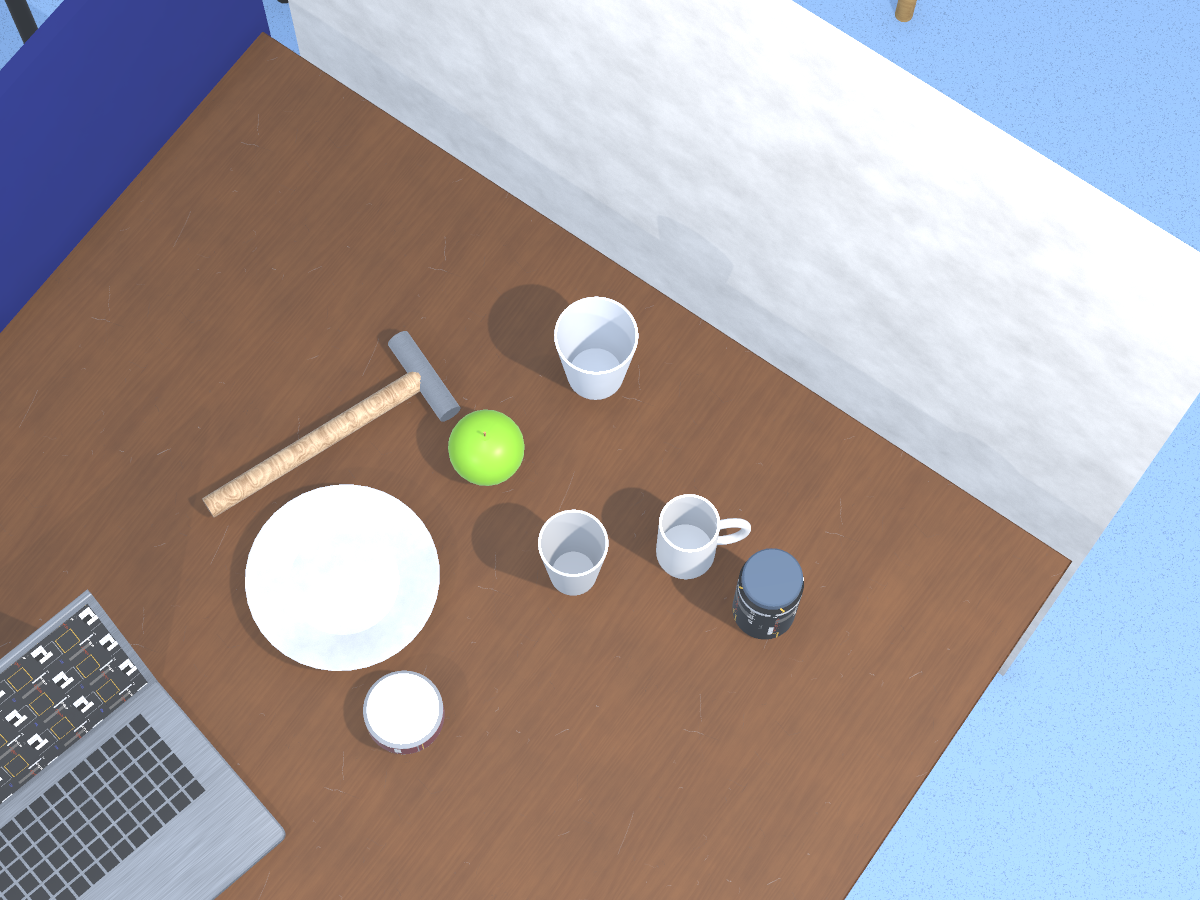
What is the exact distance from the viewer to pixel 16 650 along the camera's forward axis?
2323mm

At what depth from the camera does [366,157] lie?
274.2 centimetres

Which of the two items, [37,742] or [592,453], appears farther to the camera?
[592,453]

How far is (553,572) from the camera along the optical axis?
8.101 ft

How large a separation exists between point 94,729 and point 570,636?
0.517m

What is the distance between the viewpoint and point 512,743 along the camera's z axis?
2.508m

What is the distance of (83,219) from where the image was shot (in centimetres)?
267.7

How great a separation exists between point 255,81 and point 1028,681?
1.347 meters

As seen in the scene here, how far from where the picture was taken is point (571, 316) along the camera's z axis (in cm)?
257.5

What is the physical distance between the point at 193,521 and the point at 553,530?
408 mm

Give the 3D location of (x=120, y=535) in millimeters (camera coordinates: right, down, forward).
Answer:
(-528, 94, 2583)

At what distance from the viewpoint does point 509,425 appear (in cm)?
256.0

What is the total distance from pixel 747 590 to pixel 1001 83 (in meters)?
1.416

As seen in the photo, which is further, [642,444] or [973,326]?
[642,444]

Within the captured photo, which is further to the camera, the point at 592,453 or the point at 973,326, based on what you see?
the point at 592,453

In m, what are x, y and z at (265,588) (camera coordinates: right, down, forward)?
(-0.364, 0.151, 2.549)

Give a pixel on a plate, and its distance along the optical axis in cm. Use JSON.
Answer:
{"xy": [342, 577], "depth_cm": 256.4}

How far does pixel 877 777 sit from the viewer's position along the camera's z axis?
8.199 ft
